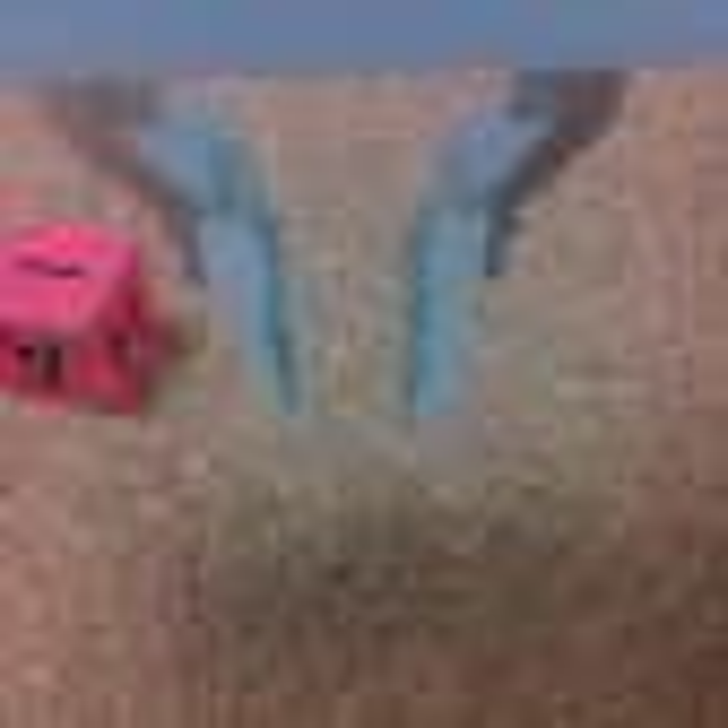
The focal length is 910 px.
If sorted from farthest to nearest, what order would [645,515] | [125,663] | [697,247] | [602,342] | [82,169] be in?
1. [82,169]
2. [697,247]
3. [602,342]
4. [645,515]
5. [125,663]

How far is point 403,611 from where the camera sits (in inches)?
8.46

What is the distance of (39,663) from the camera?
0.208 meters

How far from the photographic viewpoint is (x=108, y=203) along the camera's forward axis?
307mm

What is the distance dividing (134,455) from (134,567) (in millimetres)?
33

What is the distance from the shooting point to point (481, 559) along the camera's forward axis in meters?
0.223

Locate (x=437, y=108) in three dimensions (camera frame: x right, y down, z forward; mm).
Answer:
(24, -96, 340)

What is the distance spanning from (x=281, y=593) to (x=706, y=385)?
13.1cm

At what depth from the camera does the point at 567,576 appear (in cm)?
22.0

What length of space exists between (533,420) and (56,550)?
0.128 meters

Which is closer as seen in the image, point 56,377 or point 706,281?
point 56,377

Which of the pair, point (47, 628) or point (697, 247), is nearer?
point (47, 628)

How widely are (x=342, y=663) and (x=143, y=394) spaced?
0.096m

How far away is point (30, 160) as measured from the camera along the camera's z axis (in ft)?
1.053

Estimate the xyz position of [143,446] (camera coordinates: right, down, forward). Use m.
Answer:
(-0.062, 0.022, 0.245)

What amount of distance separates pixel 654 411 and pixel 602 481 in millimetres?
29

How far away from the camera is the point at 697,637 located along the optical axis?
211mm

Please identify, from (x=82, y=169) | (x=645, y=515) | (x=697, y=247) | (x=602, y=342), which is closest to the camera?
(x=645, y=515)

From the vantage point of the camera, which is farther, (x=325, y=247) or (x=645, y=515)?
(x=325, y=247)

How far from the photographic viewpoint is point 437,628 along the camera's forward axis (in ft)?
0.696

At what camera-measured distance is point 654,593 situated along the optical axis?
21.7 centimetres

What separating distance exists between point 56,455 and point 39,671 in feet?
0.193

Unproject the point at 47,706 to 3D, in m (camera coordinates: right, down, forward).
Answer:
(-0.071, 0.075, 0.202)
